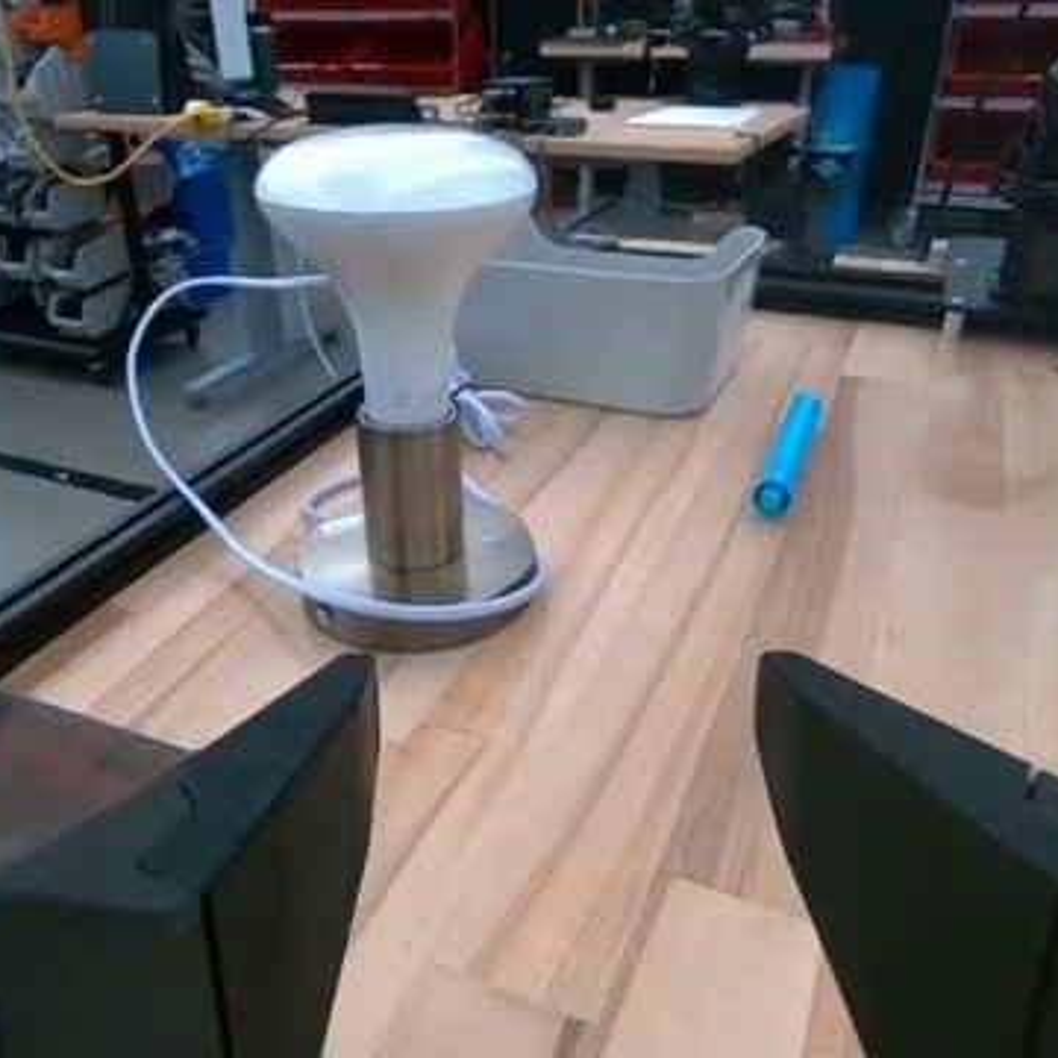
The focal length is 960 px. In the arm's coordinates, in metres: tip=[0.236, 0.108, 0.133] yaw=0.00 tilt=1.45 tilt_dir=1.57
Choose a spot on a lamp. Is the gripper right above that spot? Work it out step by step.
Lamp: at (401, 201)
Spot straight below the gripper: below the picture
Offset right in the picture ≈ -0.038 m
Offset up in the picture ≈ 0.218 m
Picture right, in the arm's axes = (cos(yaw), sin(yaw)) = (cos(0.00), sin(0.00)) = (1.000, 0.000)
Picture up, in the arm's axes = (-sin(yaw), cos(yaw)) = (0.000, 1.000)
Move = offset right * picture right + offset up * picture up = -0.038 * (1.000, 0.000) + 0.218 * (0.000, 1.000) = (-0.038, 0.218) m
New position = tip + move = (0.236, 0.108) + (-0.038, 0.218) = (0.198, 0.326) m
Distance to move = sqrt((-0.038)^2 + 0.218^2) = 0.221 m
Lined up (within 0.02 m)? 0.221 >= 0.02, so no
